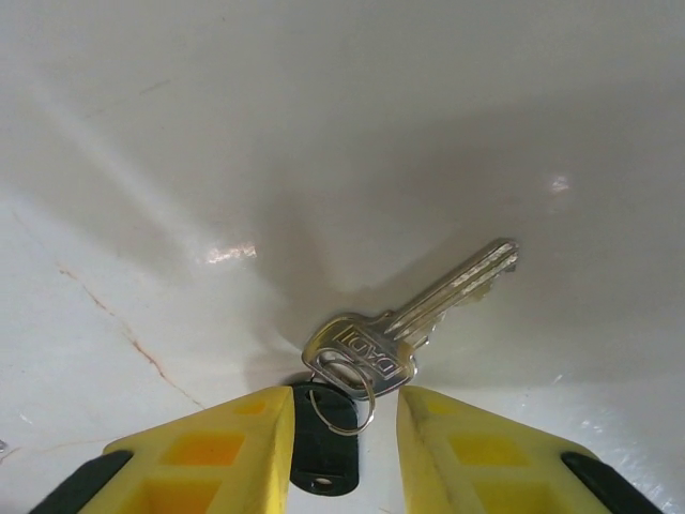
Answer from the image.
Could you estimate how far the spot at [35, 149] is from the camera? Roughly 8 cm.
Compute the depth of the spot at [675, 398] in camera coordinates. The depth is 9 cm.
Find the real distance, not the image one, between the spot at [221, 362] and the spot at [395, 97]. Around 8 cm, point to point.
